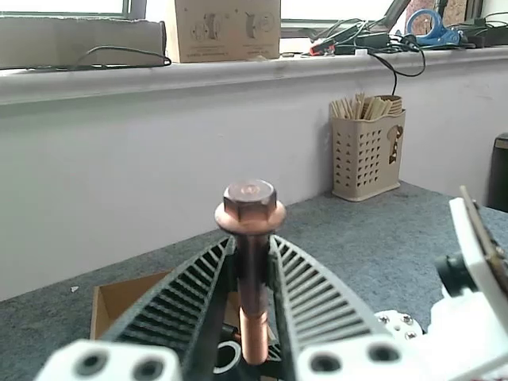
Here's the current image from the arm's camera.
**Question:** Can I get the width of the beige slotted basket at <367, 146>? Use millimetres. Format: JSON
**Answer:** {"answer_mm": 132}

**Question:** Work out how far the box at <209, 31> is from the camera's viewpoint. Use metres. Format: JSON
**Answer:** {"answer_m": 0.520}

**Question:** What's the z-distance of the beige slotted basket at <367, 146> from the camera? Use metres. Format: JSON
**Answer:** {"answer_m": 0.633}

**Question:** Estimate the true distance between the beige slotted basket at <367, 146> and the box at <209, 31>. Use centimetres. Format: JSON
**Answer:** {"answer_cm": 32.7}

